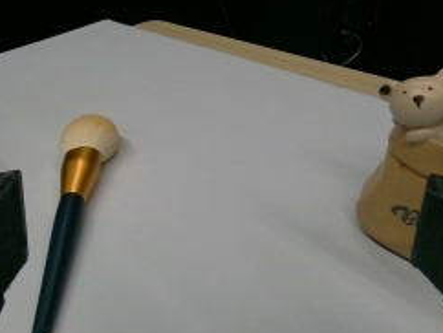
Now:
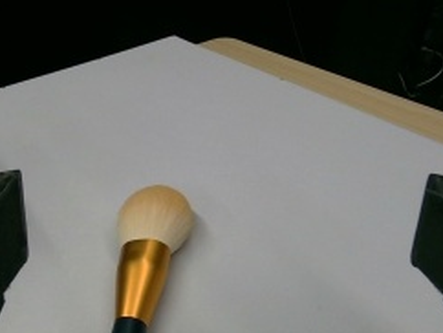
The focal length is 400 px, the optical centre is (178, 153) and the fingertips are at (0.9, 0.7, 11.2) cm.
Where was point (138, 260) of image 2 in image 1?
[75, 159]
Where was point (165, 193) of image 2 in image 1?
[96, 117]
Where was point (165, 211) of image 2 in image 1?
[95, 127]
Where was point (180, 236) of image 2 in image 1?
[108, 146]
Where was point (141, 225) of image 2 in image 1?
[78, 138]
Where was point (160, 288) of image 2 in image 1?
[94, 178]
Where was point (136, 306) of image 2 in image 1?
[75, 185]
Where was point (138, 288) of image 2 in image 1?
[76, 174]
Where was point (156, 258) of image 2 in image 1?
[90, 158]
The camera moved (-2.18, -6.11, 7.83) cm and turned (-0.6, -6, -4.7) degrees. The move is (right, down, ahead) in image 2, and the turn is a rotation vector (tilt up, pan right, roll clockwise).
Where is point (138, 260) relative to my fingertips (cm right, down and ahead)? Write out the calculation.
Match in image 1: (75, 159)
Lens distortion: small
Without the rotation = (75, 159) rotated by (0.6, 6, 4.7) degrees = (119, 148)
Disparity in y = 148 - 260 = -112 px
Pixels from centre = 148 - 153 = -5 px
Depth = (focal length × move down - pixels from centre × move ahead) / disparity = (400 × (-6.11) - (-5) × 7.83) / (-112) = (-2444 - (-39.15)) / (-112) = -2404.85 / (-112) = 21.5 cm
Right of the camera = (x - centre x) × depth / focal length = (138 - 178) × 21.5 / 400 = -2.1 cm
Down from the camera = (y - centre y) × depth / focal length = (260 - 153) × 21.5 / 400 = 5.8 cm
From the fingertips = (right, down, depth) - fingertips = (-2.1, 5.8, 21.5) - (0.9, 0.7, 11.2) = (-3.0, 5.1, 10.3) cm
Between the fingers? no
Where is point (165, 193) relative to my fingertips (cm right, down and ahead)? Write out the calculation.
Match in image 1: (96, 117)
Lens distortion: small
Without the rotation = (96, 117) rotated by (0.6, 6, 4.7) degrees = (142, 109)
Disparity in y = 109 - 193 = -84 px
Pixels from centre = 109 - 153 = -44 px
Depth = (focal length × move down - pixels from centre × move ahead) / disparity = (400 × (-6.11) - (-44) × 7.83) / (-84) = (-2444 - (-344.52)) / (-84) = -2099.48 / (-84) = 25.0 cm
Right of the camera = (x - centre x) × depth / focal length = (165 - 178) × 25.0 / 400 = -0.8 cm
Down from the camera = (y - centre y) × depth / focal length = (193 - 153) × 25.0 / 400 = 2.5 cm
From the fingertips = (right, down, depth) - fingertips = (-0.8, 2.5, 25.0) - (0.9, 0.7, 11.2) = (-1.7, 1.8, 13.8) cm
Between the fingers? no
